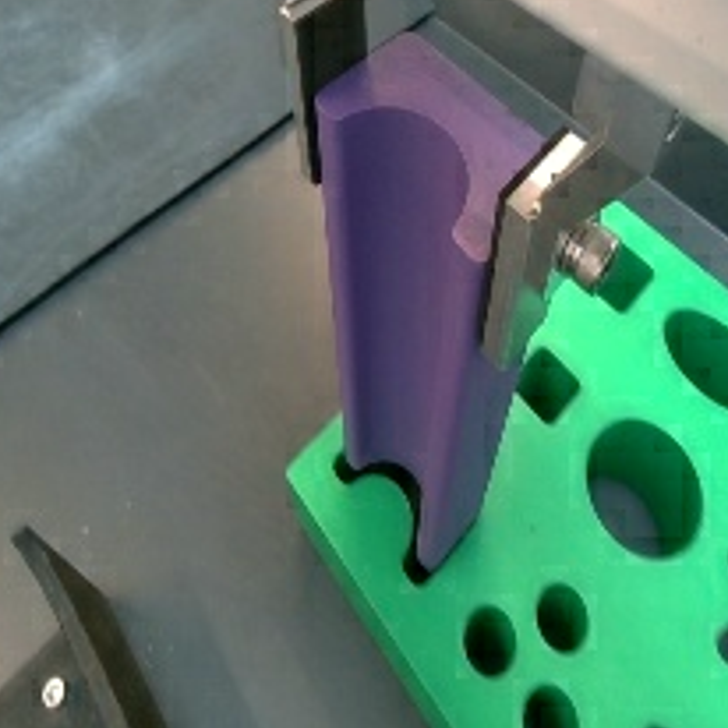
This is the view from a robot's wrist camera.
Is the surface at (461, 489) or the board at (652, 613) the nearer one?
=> surface at (461, 489)
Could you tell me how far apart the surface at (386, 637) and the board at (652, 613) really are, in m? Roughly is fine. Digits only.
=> 0.11
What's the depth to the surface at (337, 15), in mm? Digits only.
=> 133
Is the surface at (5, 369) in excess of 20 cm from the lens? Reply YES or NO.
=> YES
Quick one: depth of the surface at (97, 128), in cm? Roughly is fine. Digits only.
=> 39
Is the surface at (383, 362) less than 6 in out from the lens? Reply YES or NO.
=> NO
